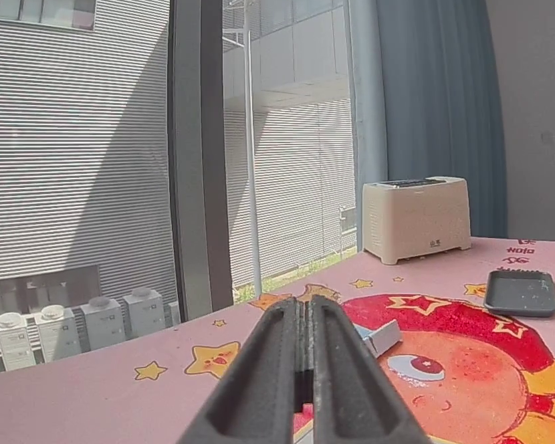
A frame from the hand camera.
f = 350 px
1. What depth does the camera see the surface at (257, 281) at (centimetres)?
122
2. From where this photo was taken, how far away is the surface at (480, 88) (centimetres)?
202
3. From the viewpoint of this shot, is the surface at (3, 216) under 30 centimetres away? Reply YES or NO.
NO
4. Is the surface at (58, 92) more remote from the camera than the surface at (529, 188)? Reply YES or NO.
NO
